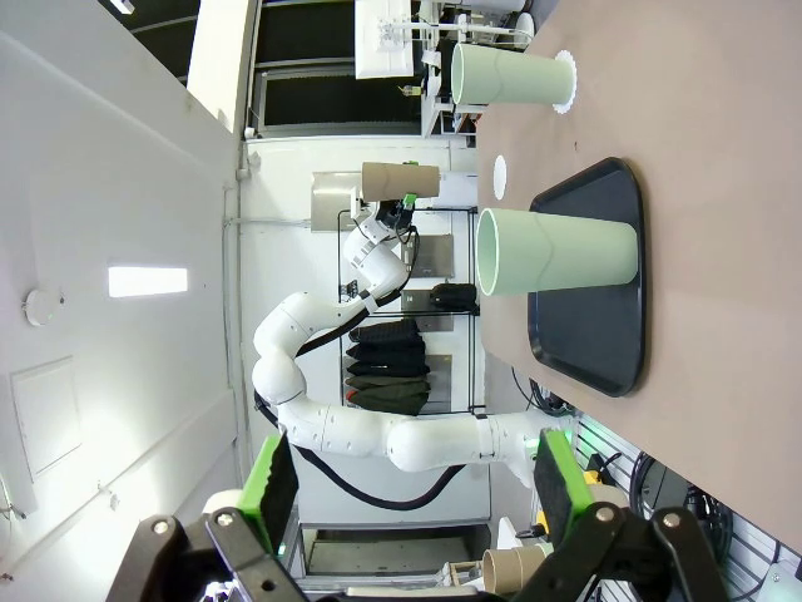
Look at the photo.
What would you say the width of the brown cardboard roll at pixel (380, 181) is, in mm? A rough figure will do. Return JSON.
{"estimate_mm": 74}

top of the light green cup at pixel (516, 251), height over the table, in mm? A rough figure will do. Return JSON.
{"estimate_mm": 161}

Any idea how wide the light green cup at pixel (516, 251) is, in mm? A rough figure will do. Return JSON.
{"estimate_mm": 70}

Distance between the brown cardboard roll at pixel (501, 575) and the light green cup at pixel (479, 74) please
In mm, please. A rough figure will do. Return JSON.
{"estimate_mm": 715}

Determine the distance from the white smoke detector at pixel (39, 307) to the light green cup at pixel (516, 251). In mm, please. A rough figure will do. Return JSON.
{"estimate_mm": 2111}

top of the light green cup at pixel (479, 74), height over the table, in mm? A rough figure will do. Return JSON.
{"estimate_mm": 158}

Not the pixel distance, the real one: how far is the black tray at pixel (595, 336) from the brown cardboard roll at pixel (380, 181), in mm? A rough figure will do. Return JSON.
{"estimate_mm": 576}

